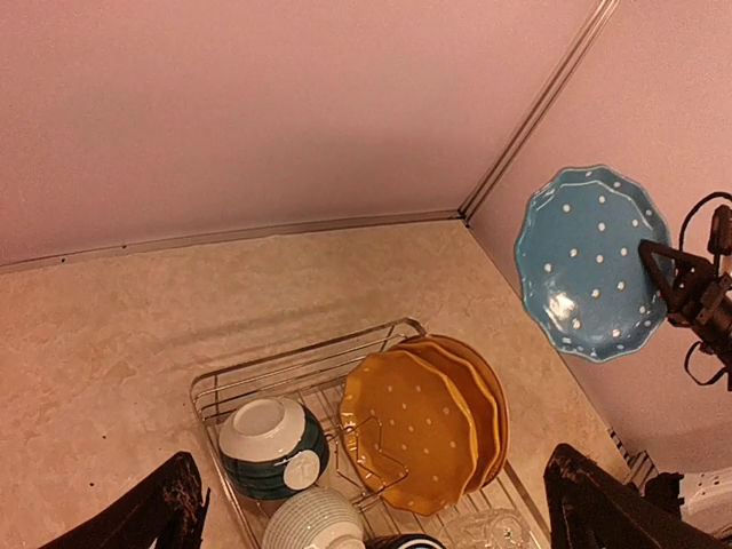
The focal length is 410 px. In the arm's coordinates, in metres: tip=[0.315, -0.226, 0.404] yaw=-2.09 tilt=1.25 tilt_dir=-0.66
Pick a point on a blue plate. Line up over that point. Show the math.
Blue plate: at (590, 294)
Going straight down, the gripper lands: below the image
Offset right in the image ≈ 0.269 m
Offset up in the image ≈ 0.203 m
Image right, in the arm's axes = (cos(yaw), sin(yaw)) = (cos(-2.09), sin(-2.09)) = (-0.496, -0.868)
Image up, in the arm's axes = (-sin(yaw), cos(yaw)) = (0.868, -0.496)
Move = offset right · image right + offset up · image up = 0.269 · (-0.496, -0.868) + 0.203 · (0.868, -0.496) = (0.043, -0.334) m
Target = tip + move = (0.315, -0.226) + (0.043, -0.334) = (0.358, -0.560) m
Length of the move = √(0.043² + (-0.334)²) = 0.337 m
Lined up already (within 0.02 m)? 0.337 ≥ 0.02, so no
